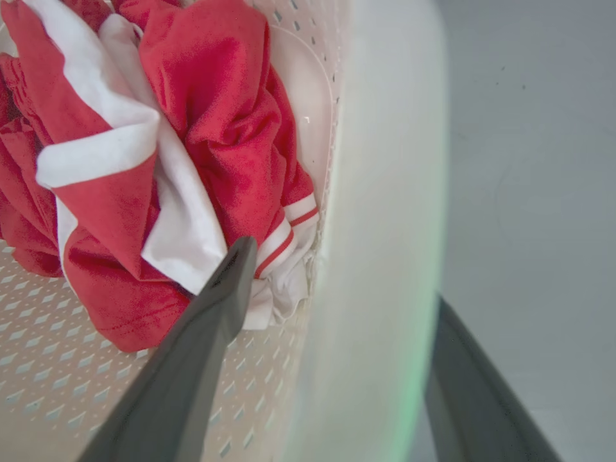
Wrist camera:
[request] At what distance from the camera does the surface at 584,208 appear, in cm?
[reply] 19.0
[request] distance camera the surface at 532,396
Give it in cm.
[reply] 22.5
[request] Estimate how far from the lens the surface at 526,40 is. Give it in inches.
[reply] 6.8
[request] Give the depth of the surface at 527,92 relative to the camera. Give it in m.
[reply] 0.180
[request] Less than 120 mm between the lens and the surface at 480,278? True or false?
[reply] false
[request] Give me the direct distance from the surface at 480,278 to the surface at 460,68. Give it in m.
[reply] 0.135
